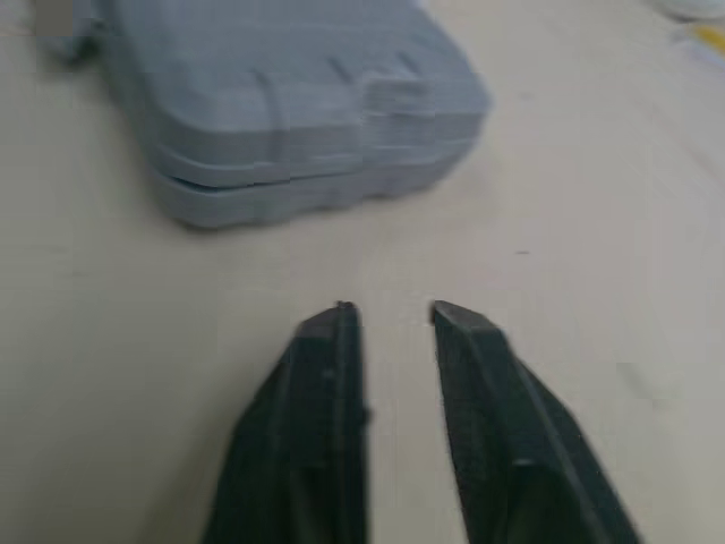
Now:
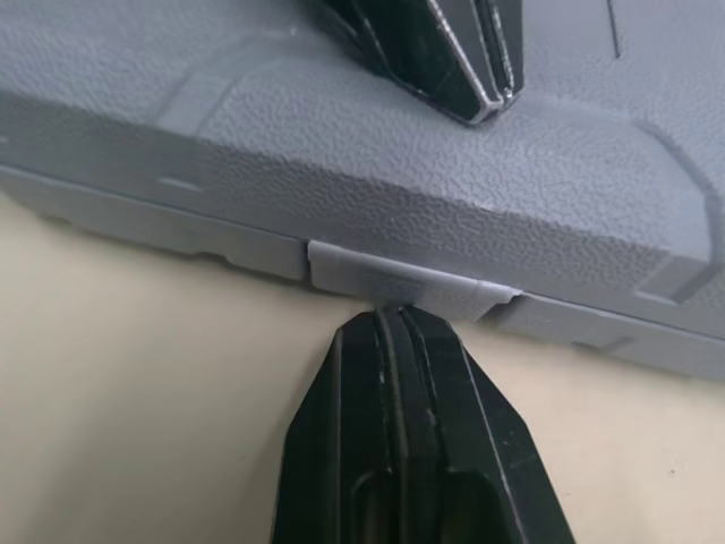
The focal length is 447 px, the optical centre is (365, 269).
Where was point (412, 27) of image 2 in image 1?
out of view
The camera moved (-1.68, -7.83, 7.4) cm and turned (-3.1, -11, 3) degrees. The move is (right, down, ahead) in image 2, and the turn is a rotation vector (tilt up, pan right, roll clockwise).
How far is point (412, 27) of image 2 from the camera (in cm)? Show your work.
Match in image 1: out of view, so can't triangulate
Estimated depth ≈ 6.3 cm
